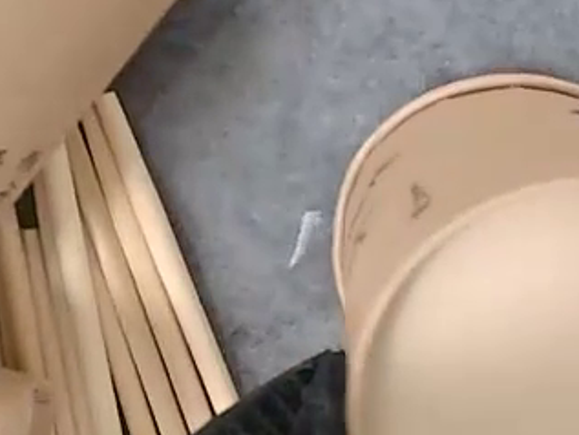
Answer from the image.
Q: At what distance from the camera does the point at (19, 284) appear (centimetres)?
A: 18.2 centimetres.
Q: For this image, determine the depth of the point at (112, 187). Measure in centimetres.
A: 18.1 centimetres.
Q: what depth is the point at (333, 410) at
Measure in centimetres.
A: 11.7 centimetres.
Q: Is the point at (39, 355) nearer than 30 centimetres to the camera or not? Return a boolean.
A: True
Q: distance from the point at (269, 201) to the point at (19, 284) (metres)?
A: 0.054 metres.
